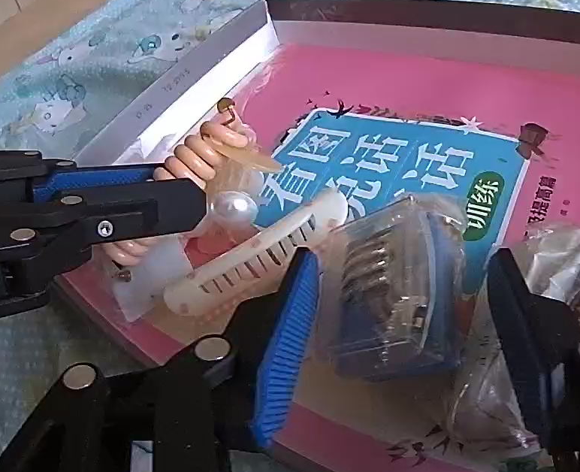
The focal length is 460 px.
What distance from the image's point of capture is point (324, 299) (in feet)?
0.46

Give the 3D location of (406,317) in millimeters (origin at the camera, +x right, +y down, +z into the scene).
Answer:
(27, 20, 108)

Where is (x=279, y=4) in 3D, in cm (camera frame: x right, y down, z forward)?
(-1.3, -15.7, 29.1)

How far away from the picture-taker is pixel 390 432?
13.4 centimetres

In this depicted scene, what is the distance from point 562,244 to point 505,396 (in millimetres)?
49

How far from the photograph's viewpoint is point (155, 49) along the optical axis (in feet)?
1.24

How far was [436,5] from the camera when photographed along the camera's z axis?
225 mm

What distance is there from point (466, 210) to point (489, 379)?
0.09 metres

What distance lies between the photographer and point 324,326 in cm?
13.3

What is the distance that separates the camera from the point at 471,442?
10.4cm

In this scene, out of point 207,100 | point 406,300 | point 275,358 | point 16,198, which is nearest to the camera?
point 275,358

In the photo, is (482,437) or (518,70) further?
(518,70)

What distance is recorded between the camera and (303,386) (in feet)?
0.51

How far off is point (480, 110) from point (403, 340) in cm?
14.8

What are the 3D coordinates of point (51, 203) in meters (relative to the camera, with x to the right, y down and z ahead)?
(-0.072, -0.006, 0.124)

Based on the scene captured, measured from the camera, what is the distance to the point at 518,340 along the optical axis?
0.09 m

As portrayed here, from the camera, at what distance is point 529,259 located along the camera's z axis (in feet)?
0.39

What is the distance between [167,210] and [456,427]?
10.8 centimetres

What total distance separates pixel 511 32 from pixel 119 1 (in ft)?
1.69

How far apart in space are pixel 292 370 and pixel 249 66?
0.834 feet

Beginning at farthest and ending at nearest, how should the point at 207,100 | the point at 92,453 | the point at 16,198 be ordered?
the point at 207,100
the point at 16,198
the point at 92,453

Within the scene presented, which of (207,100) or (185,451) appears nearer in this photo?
(185,451)
